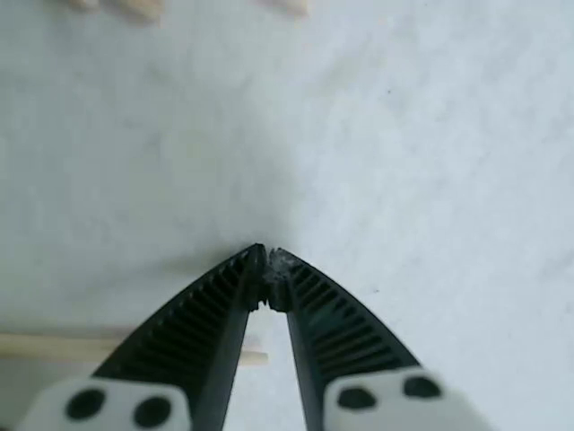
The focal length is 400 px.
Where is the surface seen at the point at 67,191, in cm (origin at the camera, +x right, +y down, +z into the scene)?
(-7.1, -0.8, 12.7)

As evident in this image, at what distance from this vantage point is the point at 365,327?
3.76 inches

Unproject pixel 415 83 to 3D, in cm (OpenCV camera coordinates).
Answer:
(4.2, -4.6, 14.2)

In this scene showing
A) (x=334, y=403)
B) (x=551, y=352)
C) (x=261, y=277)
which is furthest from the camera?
(x=551, y=352)

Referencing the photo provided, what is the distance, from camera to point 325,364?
0.09 m

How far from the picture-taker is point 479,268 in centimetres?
16.7

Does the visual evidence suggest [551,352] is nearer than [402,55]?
No

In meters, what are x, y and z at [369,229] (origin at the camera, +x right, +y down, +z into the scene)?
(0.028, 0.005, 0.152)

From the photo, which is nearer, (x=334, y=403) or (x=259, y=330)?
(x=334, y=403)

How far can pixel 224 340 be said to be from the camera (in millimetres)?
95

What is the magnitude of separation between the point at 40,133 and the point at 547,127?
7.00 inches

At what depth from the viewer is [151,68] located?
0.401ft

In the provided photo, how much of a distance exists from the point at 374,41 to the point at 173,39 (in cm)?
6.5

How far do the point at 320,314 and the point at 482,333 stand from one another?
4.39 inches

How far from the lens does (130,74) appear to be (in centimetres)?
12.1

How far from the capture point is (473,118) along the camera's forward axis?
0.15 metres

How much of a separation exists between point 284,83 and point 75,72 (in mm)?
62

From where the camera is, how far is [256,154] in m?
0.14

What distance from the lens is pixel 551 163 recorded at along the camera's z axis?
0.16 m

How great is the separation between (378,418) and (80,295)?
107 millimetres

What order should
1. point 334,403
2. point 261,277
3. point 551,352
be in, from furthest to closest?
point 551,352 > point 261,277 > point 334,403
